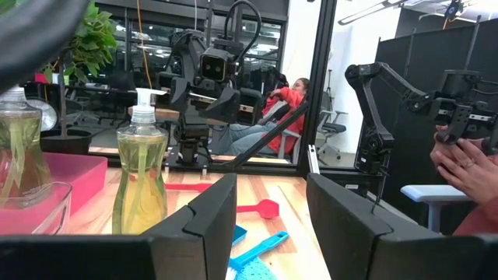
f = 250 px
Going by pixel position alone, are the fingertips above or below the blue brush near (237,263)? The fingertips appear above the blue brush near (237,263) in the image.
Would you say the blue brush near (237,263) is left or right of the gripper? For the blue brush near (237,263), it's left.
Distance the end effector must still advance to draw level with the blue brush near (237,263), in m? It's 0.172 m.
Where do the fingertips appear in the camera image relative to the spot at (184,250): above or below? The fingertips appear above the spot at (184,250) in the camera image.
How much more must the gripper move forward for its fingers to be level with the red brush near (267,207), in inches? 13.8 in along the approach axis.
